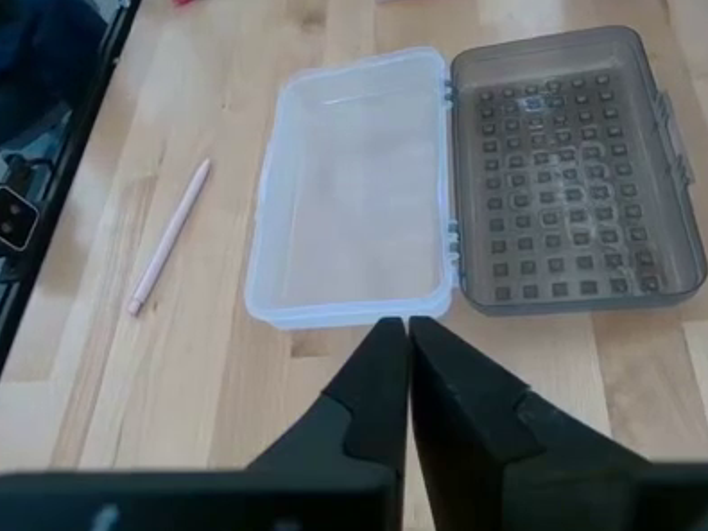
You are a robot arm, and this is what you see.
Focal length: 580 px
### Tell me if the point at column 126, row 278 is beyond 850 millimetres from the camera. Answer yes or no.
No.

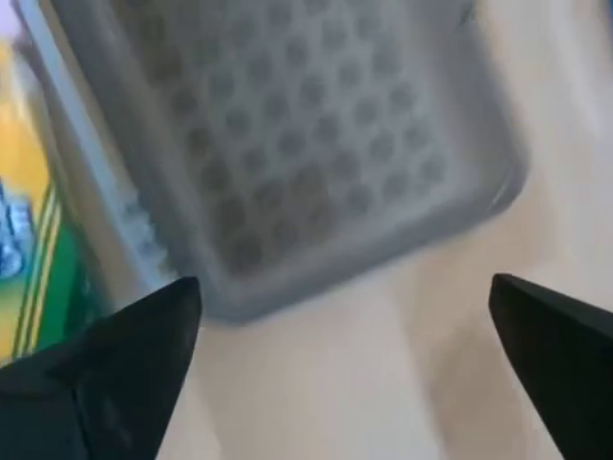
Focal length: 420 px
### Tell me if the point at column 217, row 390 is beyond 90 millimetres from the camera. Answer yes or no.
Yes.

